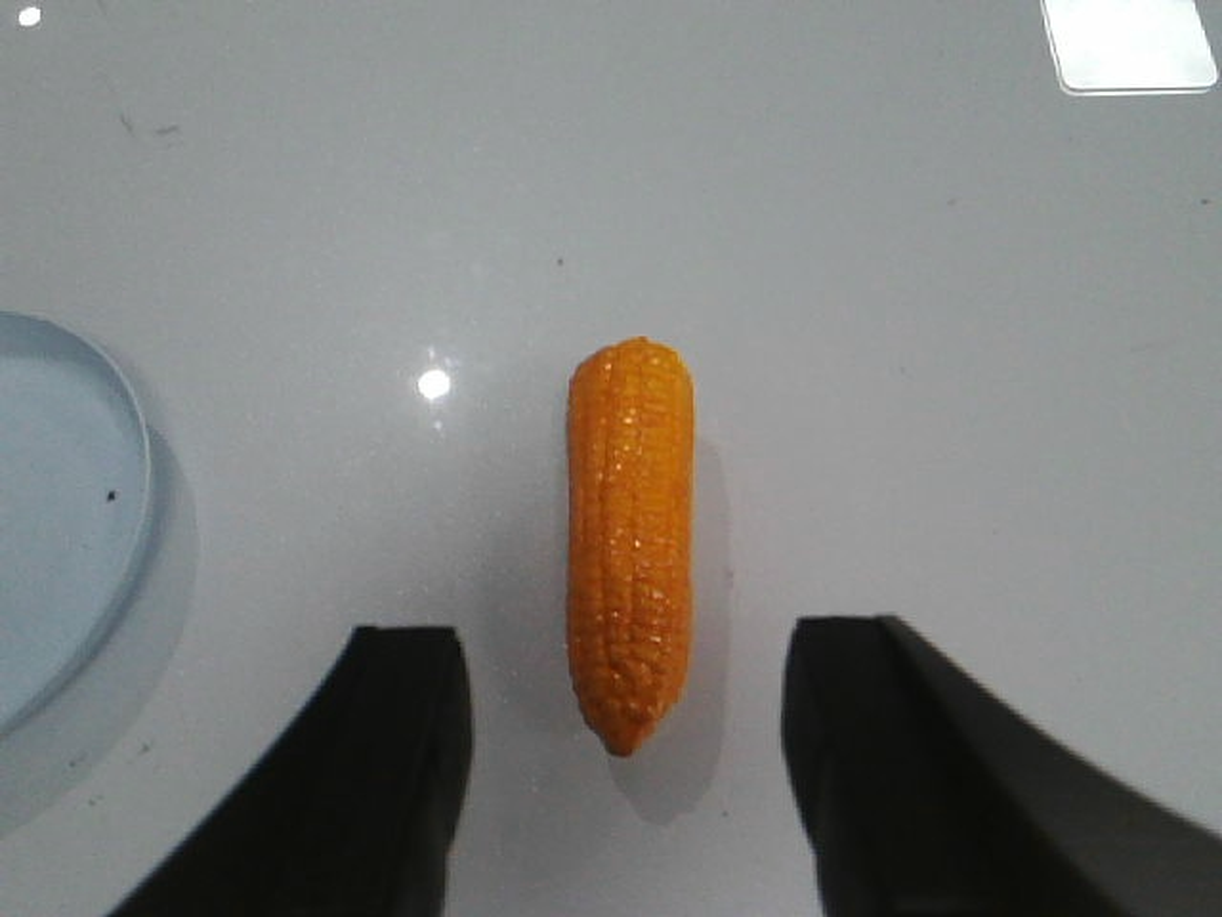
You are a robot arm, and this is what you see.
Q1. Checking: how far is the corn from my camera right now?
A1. Seen from the camera, the corn lies at a depth of 0.308 m.

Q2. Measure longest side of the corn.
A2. The estimate for the length of the corn is 0.135 m.

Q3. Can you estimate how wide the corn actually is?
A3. The corn is approximately 0.038 m in width.

